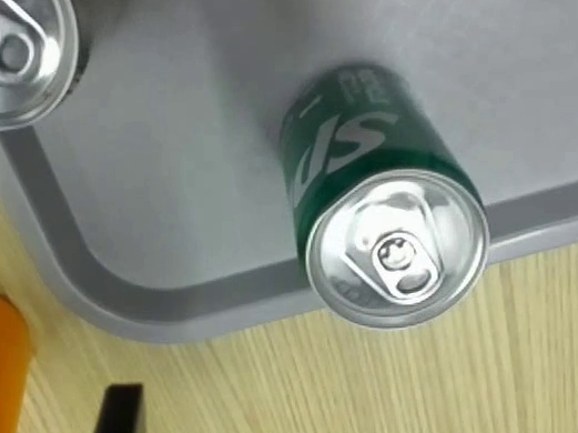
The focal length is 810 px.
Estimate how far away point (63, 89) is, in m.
0.215
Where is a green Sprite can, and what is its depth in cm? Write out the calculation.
Location: (388, 211)
Edges: (299, 250), (447, 150)
Span in pixels = √((447 - 299)² + (250 - 150)²) = 179 px
True span ≈ 5.2 cm
Depth = focal length · true span / span in pixels = 810 · 5.2 / 179 = 23.5 cm
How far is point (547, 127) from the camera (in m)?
0.326
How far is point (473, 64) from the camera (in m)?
0.314
